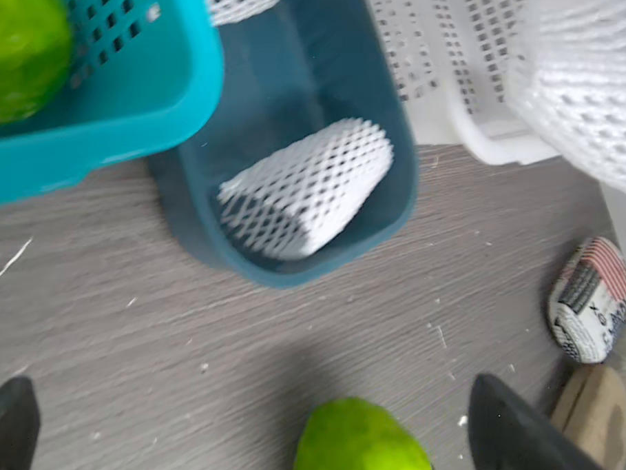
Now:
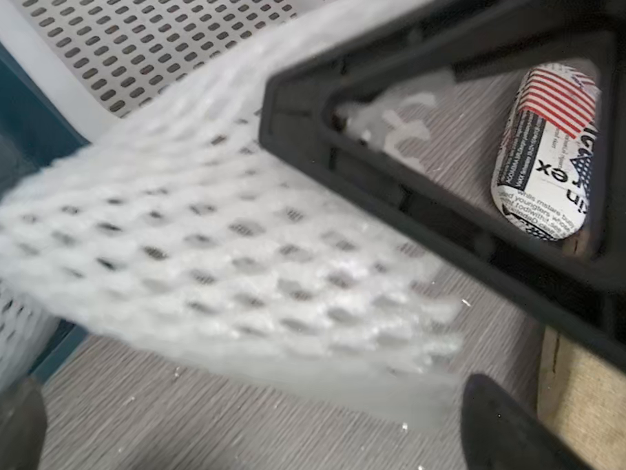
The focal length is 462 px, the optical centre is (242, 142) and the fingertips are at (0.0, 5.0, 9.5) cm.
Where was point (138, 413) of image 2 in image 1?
[323, 310]
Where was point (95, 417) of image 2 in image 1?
[303, 297]
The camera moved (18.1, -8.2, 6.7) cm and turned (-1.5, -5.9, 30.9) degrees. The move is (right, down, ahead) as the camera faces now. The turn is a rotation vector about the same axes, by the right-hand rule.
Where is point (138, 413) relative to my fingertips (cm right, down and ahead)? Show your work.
Match in image 1: (323, 310)
Lens distortion: small
Without the rotation = (323, 310) rotated by (1.5, 5.9, -30.9) degrees = (444, 223)
Shift in x = 444 - 138 = 306 px
Pixels from centre = 444 - 242 = 202 px
Depth = (focal length × move right - pixels from centre × move ahead) / shift = (462 × 18.1 - 202 × 6.7) / 306 = (8362.2 - 1353.4) / 306 = 7008.8 / 306 = 22.9 cm
Right of the camera ≈ -5.2 cm
Down from the camera ≈ 12.6 cm
From the fingertips = (right, down, depth) - fingertips = (-5.2, 12.6, 22.9) - (0.0, 5.0, 9.5) = (-5.2, 7.6, 13.4) cm
If I closed now, would that point be between the fingertips? no
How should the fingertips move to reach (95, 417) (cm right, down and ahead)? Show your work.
Match in image 1: (303, 297)
Lens distortion: small
Without the rotation = (303, 297) rotated by (1.5, 5.9, -30.9) degrees = (419, 221)
Shift in x = 419 - 95 = 324 px
Pixels from centre = 419 - 242 = 177 px
Depth = (focal length × move right - pixels from centre × move ahead) / shift = (462 × 18.1 - 177 × 6.7) / 324 = (8362.2 - 1185.9) / 324 = 7176.3 / 324 = 22.1 cm
Right of the camera ≈ -7.1 cm
Down from the camera ≈ 12.3 cm
From the fingertips = (right, down, depth) - fingertips = (-7.1, 12.3, 22.1) - (0.0, 5.0, 9.5) = (-7.1, 7.3, 12.6) cm
If I closed now, would that point be between the fingertips? no
